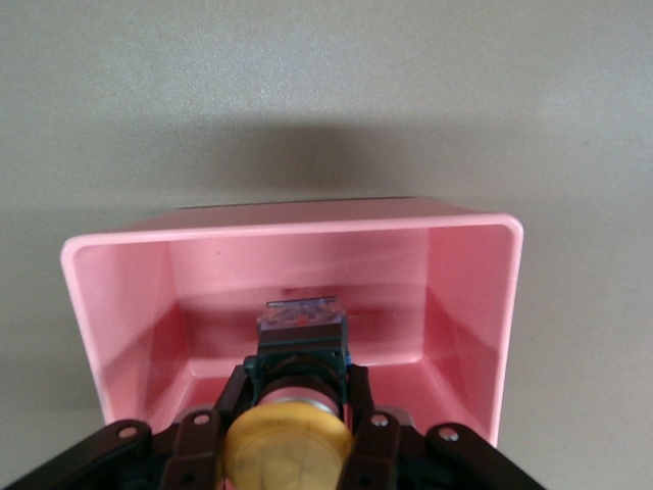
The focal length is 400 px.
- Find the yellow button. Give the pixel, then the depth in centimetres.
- [288, 449], 10.3 centimetres
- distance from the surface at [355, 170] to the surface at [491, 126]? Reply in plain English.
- The 3D distance between the surface at [355, 170] and the surface at [491, 126] comes to 6.9 centimetres.
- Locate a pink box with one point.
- [469, 306]
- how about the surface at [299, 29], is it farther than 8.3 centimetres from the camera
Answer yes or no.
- yes
